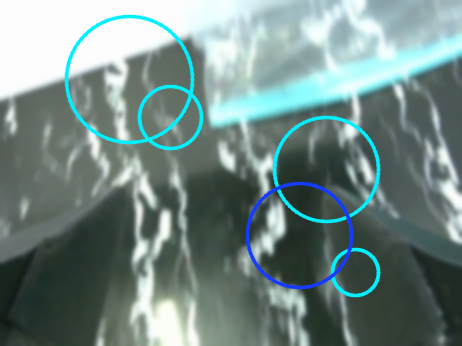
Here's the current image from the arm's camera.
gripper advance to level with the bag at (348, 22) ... 22.7 cm
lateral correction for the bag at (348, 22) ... 11.9 cm right
